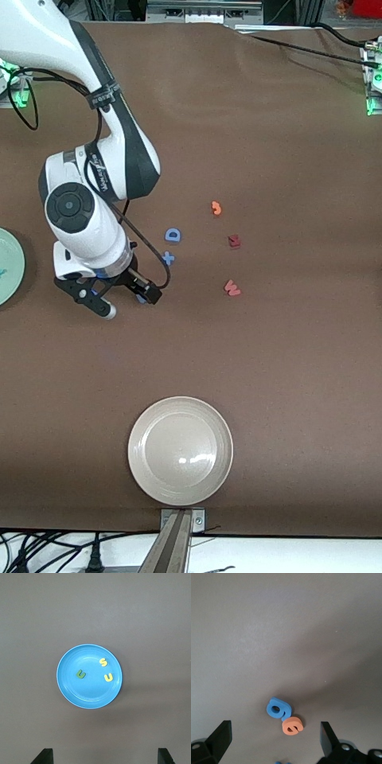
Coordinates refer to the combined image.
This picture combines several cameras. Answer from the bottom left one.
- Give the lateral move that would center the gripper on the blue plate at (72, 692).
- About 13.1 centimetres to the left.
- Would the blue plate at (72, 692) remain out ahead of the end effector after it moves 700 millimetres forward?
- no
